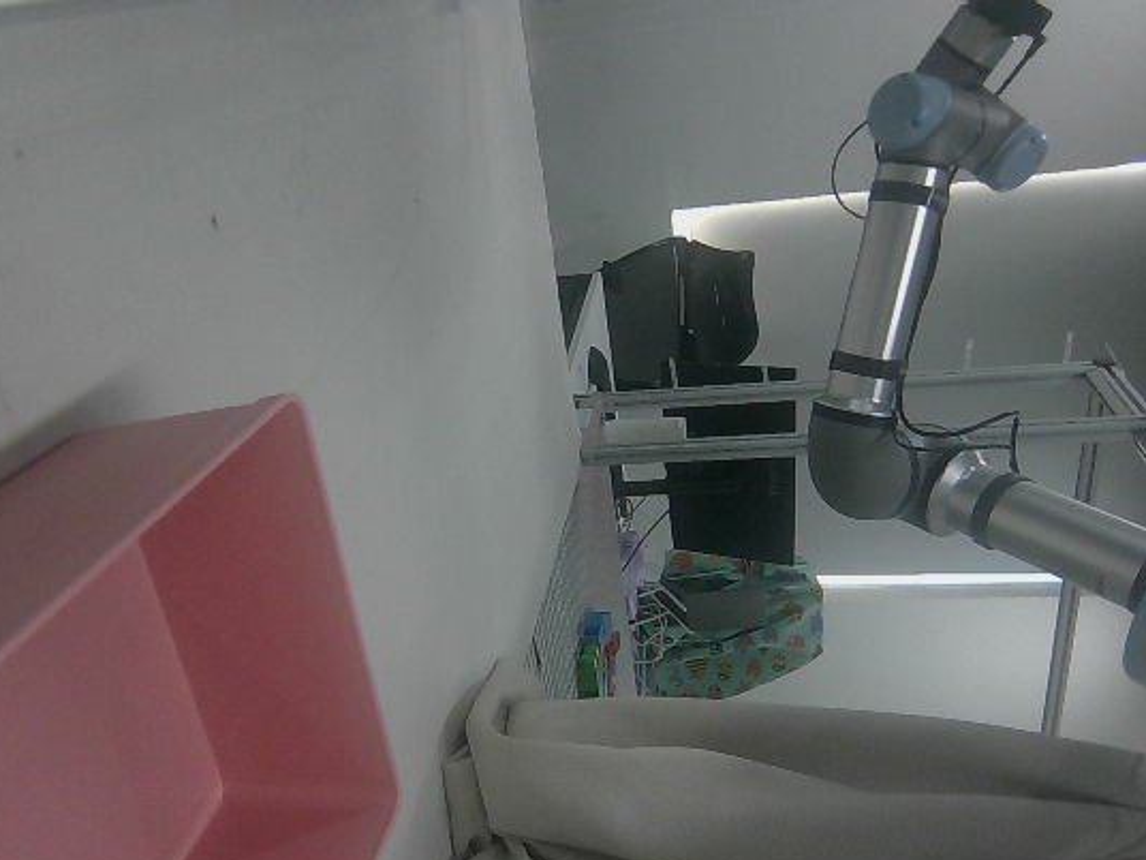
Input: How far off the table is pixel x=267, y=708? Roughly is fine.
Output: Relative to the table, the height of pixel x=267, y=708 is 4 centimetres.
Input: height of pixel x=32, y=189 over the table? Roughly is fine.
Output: Measured up from the table, pixel x=32, y=189 is at 0 centimetres.
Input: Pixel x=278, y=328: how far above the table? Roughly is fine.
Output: Measured up from the table, pixel x=278, y=328 is at 0 centimetres.
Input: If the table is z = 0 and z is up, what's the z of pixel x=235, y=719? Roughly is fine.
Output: Pixel x=235, y=719 is 2 centimetres above the table.
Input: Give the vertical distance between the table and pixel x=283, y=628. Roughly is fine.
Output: Relative to the table, the height of pixel x=283, y=628 is 6 centimetres.
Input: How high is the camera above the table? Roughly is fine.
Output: The lens's height over the table is 30 centimetres.
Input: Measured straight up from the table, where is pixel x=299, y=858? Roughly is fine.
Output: Measured up from the table, pixel x=299, y=858 is at 6 centimetres.
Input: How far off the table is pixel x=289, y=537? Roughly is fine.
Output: Measured up from the table, pixel x=289, y=537 is at 8 centimetres.
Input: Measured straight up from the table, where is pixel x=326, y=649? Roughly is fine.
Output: Pixel x=326, y=649 is 8 centimetres above the table.
